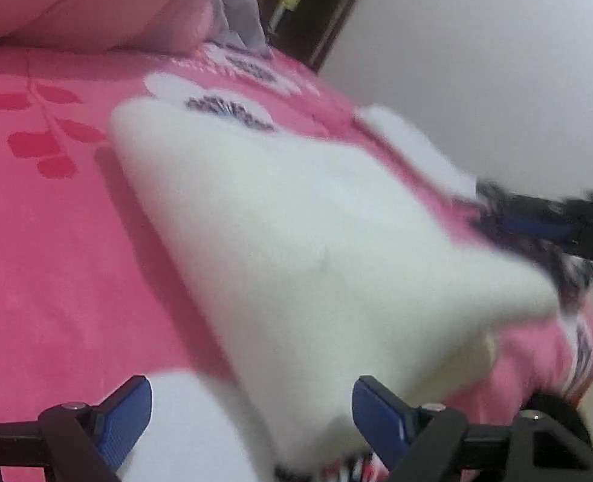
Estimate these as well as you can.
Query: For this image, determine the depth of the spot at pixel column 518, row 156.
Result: Approx. 150.8 centimetres.
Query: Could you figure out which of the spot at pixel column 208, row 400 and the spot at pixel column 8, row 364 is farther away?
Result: The spot at pixel column 208, row 400.
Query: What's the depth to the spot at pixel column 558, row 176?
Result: Approx. 140.3 centimetres.
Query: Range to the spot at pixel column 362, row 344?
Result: Approx. 19.9 centimetres.
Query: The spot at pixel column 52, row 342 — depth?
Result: Approx. 18.1 centimetres.
